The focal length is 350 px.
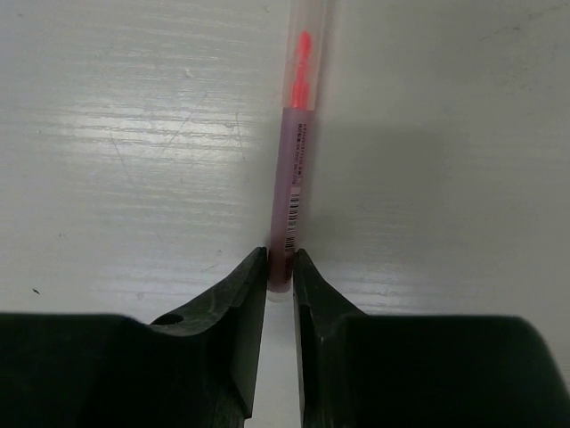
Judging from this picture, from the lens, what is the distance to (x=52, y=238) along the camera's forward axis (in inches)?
5.96

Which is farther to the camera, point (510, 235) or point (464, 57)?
point (510, 235)

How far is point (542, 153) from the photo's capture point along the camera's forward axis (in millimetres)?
136

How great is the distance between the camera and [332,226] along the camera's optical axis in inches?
5.78

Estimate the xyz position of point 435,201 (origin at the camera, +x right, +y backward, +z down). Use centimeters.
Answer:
(5.8, -14.3, -0.4)

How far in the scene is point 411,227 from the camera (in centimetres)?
14.7

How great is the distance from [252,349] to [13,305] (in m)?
0.134

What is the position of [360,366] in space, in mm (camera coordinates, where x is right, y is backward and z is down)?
(6, -31, 14)

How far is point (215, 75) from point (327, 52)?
4.2cm

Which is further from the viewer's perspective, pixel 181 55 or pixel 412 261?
pixel 412 261

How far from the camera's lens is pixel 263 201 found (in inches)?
5.69

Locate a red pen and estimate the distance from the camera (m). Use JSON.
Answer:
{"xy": [294, 170], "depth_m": 0.135}

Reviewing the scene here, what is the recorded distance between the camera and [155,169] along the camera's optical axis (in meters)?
0.141

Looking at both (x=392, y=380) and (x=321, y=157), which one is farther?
(x=321, y=157)

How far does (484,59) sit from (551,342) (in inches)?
5.25

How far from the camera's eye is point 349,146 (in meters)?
0.137

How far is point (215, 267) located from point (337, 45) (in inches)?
4.03

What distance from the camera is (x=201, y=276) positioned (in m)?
0.156
